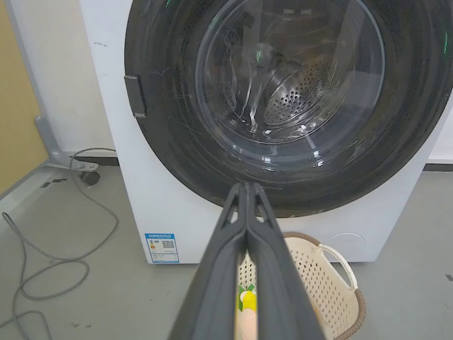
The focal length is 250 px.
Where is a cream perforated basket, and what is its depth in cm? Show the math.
Position in the image: (336, 296)
Endpoints: (310, 237), (351, 335)
Apparent span = √((351 − 310)² + (335 − 237)²) = 106 px
Actual span ≈ 21.3 cm
Depth = focal length × actual span ÷ apparent span = 250 × 21.3 ÷ 106 = 50.2 cm
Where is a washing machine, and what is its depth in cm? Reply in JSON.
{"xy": [284, 94], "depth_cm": 46.0}
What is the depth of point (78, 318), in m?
0.56
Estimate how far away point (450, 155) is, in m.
1.09
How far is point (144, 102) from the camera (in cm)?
37.8
